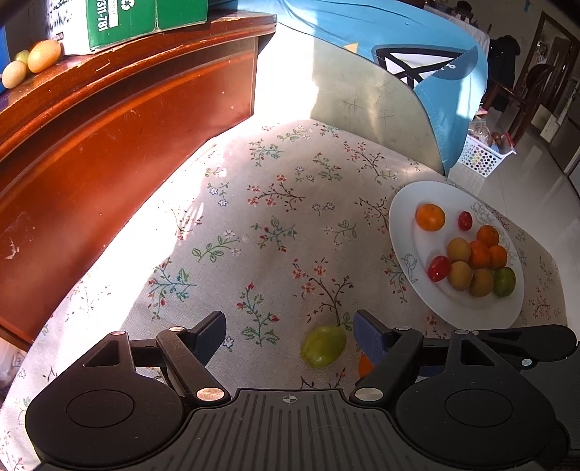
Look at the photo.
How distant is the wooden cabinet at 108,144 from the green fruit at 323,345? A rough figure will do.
24 centimeters
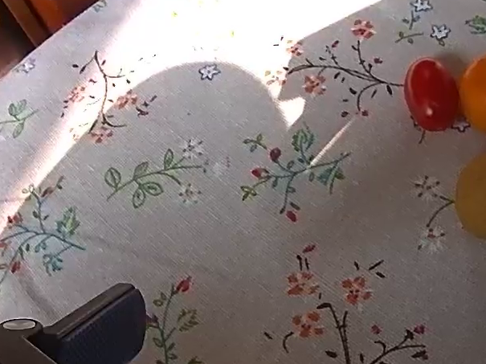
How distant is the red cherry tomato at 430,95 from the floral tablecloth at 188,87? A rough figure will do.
11 centimeters
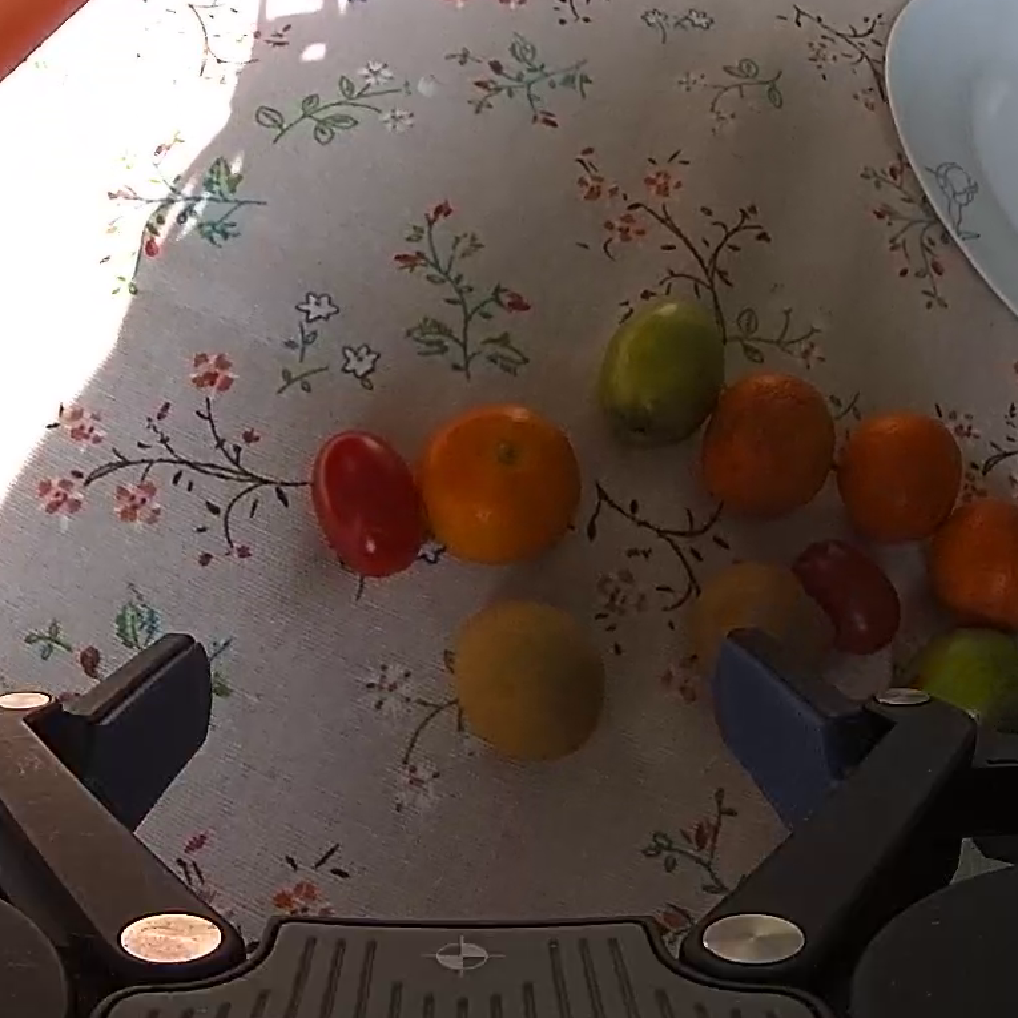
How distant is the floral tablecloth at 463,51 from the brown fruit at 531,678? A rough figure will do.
20 centimeters
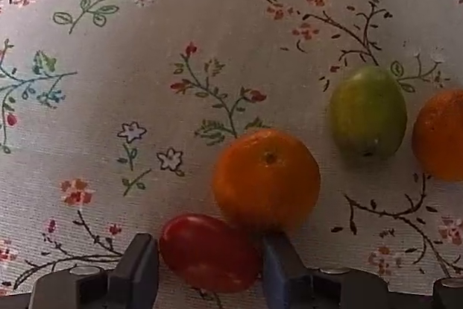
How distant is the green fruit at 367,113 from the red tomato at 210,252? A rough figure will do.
7 centimeters
